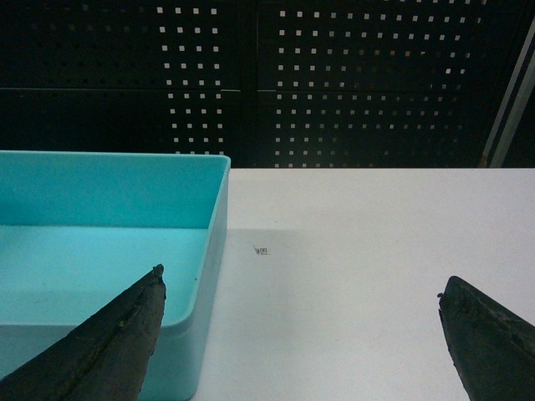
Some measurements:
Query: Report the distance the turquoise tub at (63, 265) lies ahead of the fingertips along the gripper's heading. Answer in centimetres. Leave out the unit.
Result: 21.1
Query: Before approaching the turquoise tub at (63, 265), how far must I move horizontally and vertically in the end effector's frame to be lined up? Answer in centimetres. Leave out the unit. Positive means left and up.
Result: 24.9, -17.4
